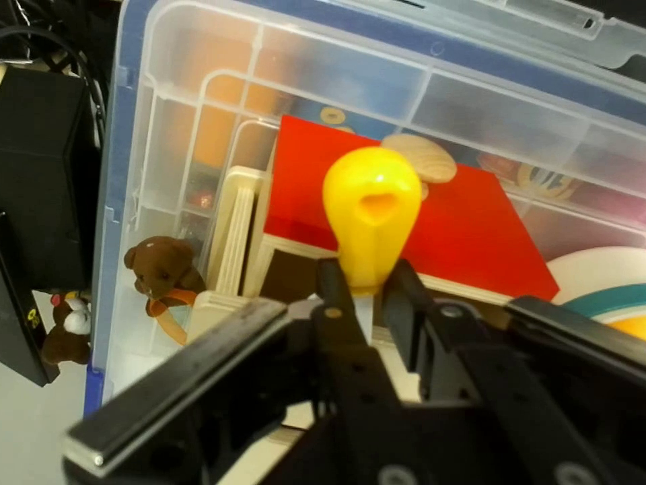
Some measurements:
**Report the point-to-point distance between the spot at x=535, y=446 and the spot at x=253, y=21. Give it in cm.**
20.9

**What's the length of the vector from the spot at x=564, y=283 to the spot at x=353, y=289 (cm)?**
17.1

**From the spot at x=280, y=36, how far is the spot at x=10, y=378 (cm)?**
112.0

**From the camera, how far is the spot at x=564, y=283 (cm)?**
28.8

**Would the spot at x=353, y=289 be farther from the viewpoint than the spot at x=535, y=446? Yes or no?**
yes

**What's the camera's distance to the spot at x=253, y=21 (cm)?**
22.6

**I need to know which is nearer the camera, the spot at x=10, y=378 or the spot at x=369, y=46.**
spot at x=369, y=46

**How far back from the lens is the spot at x=280, y=36 (cm)?**
23.0

